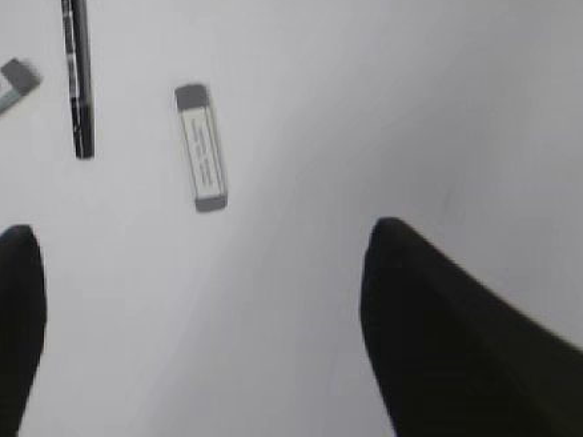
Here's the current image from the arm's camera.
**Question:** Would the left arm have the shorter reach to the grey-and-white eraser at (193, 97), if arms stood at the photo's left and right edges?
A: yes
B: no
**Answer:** A

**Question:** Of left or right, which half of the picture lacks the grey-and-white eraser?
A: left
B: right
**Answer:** B

